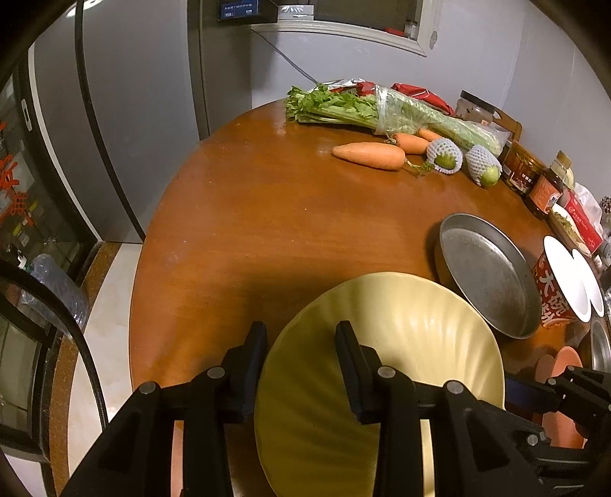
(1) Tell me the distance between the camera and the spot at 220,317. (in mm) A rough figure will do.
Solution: 140mm.
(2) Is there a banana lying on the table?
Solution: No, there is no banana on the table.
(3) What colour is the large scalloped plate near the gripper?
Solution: Pale yellow
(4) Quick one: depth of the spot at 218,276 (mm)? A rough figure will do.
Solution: 158mm, roughly.
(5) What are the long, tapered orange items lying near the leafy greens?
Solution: They are carrots.
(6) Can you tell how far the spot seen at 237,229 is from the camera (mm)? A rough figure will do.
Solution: Looks like 185mm.
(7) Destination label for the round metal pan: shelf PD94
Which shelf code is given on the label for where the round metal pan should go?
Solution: The pan should go to shelf PD94.
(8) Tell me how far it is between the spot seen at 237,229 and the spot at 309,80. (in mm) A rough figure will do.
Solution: Approximately 1232mm.
